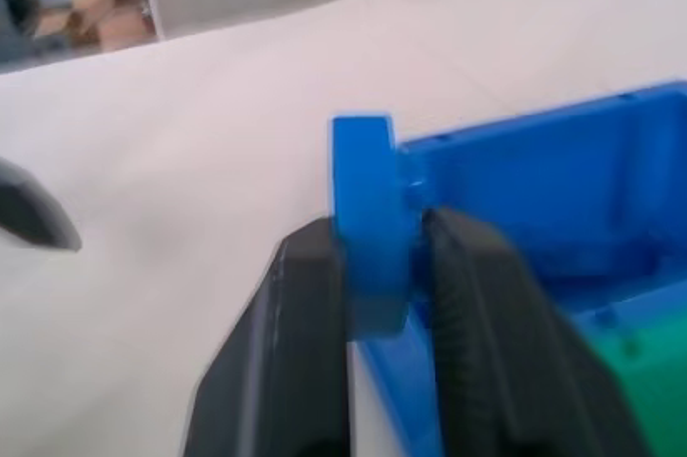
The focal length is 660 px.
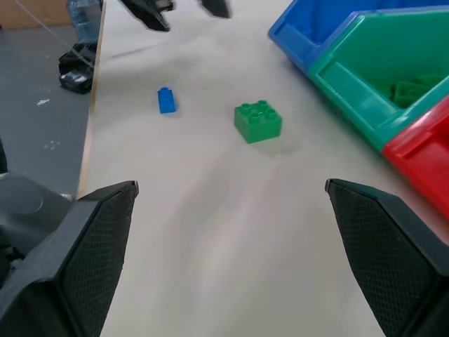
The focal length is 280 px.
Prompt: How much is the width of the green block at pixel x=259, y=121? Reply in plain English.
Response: The green block at pixel x=259, y=121: about 1.6 inches.

